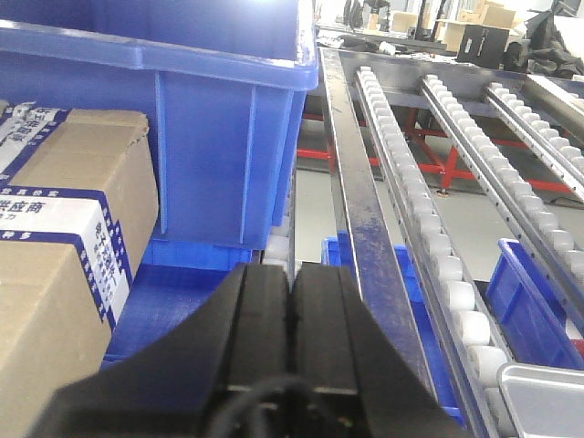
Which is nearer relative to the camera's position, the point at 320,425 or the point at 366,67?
the point at 320,425

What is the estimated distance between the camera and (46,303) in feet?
0.668

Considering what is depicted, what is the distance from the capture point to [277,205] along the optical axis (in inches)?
15.10

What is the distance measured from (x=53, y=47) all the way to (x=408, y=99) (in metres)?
0.774

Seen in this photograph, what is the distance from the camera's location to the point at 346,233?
437 mm

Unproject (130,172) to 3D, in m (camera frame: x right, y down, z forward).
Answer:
(-0.096, -0.016, 0.292)

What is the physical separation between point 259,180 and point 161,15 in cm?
41.3

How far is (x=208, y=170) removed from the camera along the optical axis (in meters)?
0.345

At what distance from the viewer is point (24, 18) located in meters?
0.534

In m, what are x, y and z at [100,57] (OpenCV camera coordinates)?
(-0.111, -0.087, 0.282)

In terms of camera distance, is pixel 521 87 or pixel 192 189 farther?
pixel 521 87

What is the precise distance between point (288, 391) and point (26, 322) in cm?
15.9

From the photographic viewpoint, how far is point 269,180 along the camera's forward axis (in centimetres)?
35.1

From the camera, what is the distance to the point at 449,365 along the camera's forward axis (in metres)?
0.394

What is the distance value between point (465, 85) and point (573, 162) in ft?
0.947

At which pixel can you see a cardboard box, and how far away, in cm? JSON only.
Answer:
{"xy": [55, 236], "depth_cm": 22.4}

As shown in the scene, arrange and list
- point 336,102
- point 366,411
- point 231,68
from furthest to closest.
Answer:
point 336,102 → point 231,68 → point 366,411

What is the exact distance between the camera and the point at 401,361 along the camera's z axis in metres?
0.078
